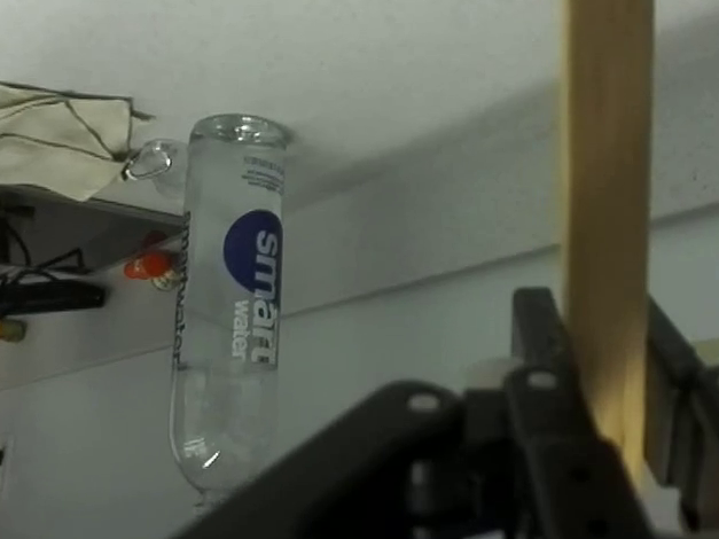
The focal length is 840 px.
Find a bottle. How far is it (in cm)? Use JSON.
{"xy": [225, 329], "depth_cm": 57.5}
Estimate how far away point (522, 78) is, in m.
0.563
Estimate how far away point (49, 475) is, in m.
1.195
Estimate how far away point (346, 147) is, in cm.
67.8
